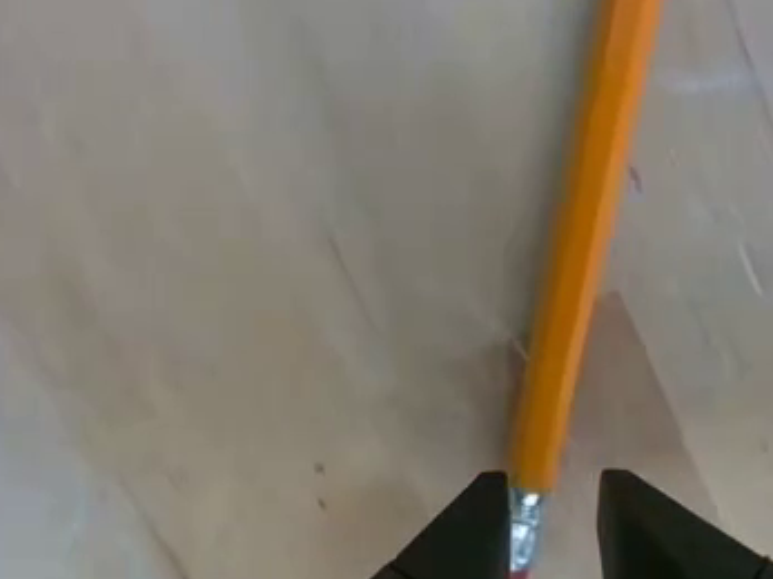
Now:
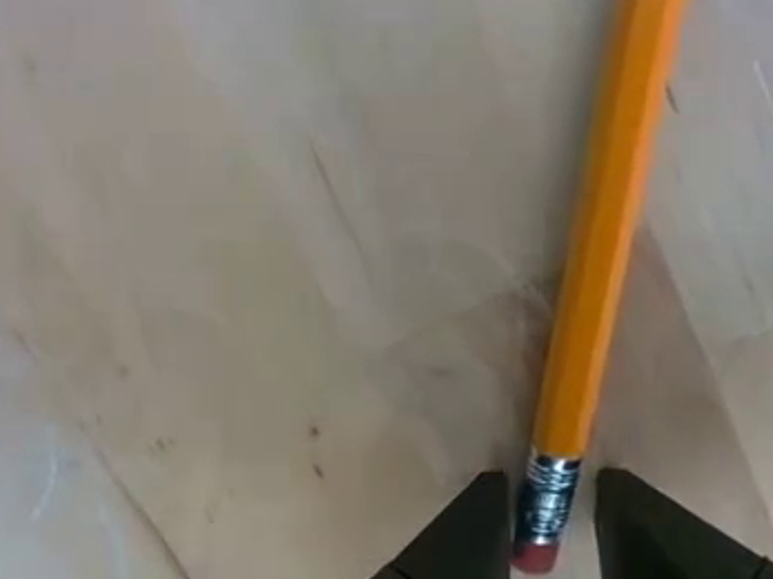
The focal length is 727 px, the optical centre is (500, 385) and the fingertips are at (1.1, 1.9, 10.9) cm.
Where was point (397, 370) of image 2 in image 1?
[394, 413]
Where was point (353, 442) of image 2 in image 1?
[354, 477]
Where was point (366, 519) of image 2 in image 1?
[365, 546]
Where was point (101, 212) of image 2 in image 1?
[134, 273]
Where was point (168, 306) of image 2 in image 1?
[191, 355]
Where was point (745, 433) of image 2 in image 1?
[707, 471]
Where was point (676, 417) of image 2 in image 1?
[643, 456]
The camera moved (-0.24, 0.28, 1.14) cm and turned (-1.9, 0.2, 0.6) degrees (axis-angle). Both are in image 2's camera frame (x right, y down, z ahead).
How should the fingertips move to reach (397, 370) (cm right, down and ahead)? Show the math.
Match in image 1: (394, 413)
Lens distortion: small
Corrected for the turn = (394, 413) rotated by (1.9, -0.2, -0.6) degrees = (392, 390)
Shift in y = 390 - 370 = 20 px
Pixels from centre = 390 - 385 = 5 px
Depth = (focal length · move down - pixels from centre · move ahead) / shift = (727 · 0.28 - 5 · 1.14) / 20 = (203.56 - 5.7) / 20 = 197.86 / 20 = 9.9 cm
Right of the camera = (x - centre x) · depth / focal length = (397 - 500) · 9.9 / 727 = -1.4 cm
Down from the camera = (y - centre y) · depth / focal length = (370 - 385) · 9.9 / 727 = -0.2 cm
From the fingertips = (right, down, depth) - fingertips = (-1.4, -0.2, 9.9) - (1.1, 1.9, 10.9) = (-2.5, -2.1, -1.0) cm
Would closing now pinch that exact spot? no
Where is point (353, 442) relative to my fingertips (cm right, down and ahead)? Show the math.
Match in image 1: (354, 477)
Lens distortion: small
Corrected for the turn = (354, 477) rotated by (1.9, -0.2, -0.6) degrees = (353, 454)
Shift in y = 454 - 442 = 12 px
Pixels from centre = 454 - 385 = 69 px
Depth = (focal length · move down - pixels from centre · move ahead) / shift = (727 · 0.28 - 69 · 1.14) / 12 = (203.56 - 78.66) / 12 = 124.9 / 12 = 10.4 cm
Right of the camera = (x - centre x) · depth / focal length = (353 - 500) · 10.4 / 727 = -2.1 cm
Down from the camera = (y - centre y) · depth / focal length = (442 - 385) · 10.4 / 727 = 0.8 cm
From the fingertips = (right, down, depth) - fingertips = (-2.1, 0.8, 10.4) - (1.1, 1.9, 10.9) = (-3.2, -1.1, -0.5) cm
Would closing now pinch that exact spot? maybe
